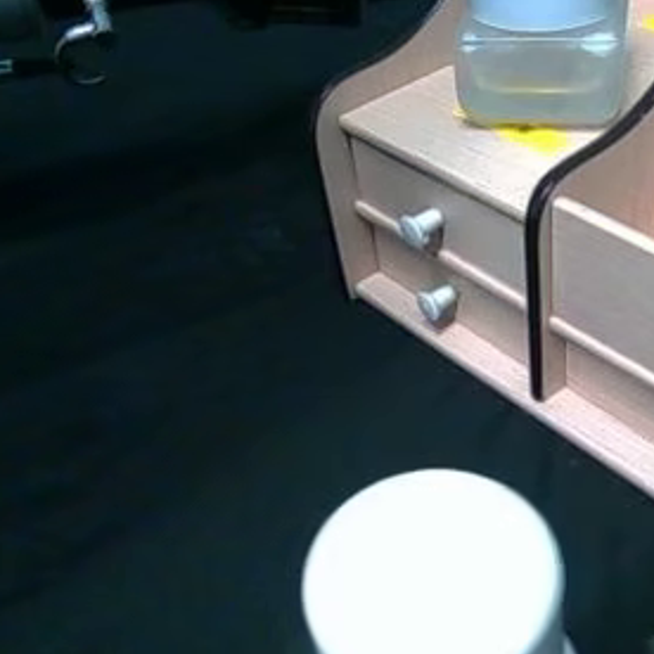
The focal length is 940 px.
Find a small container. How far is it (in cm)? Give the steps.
Location: (543, 24)
Opposite edges: (465, 19), (623, 26)
Apparent size = sqrt((623 - 465)^2 + (26 - 19)^2) = 158 px
Real size: about 5.4 cm
Distance from the camera = focal length * real size / apparent size = 940 * 5.4 / 158 = 32.1 cm
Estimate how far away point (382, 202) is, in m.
0.368
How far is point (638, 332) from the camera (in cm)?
28.8
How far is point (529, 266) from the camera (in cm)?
30.2
